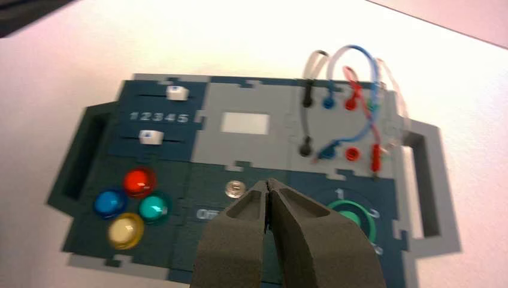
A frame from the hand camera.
- Would a 1.4 centimetres slot accommodate the green button at column 152, row 206 widthwise?
- no
- Let's figure out how wide the blue button at column 110, row 203 is. (in centimeters)
- about 2.9 centimetres
- Would you mind estimating how wide the red button at column 140, row 177 is, in centimeters?
- about 3.0 centimetres
- Estimate the camera's range to the red button at column 140, row 177. (in centimeters)
- about 25.4 centimetres
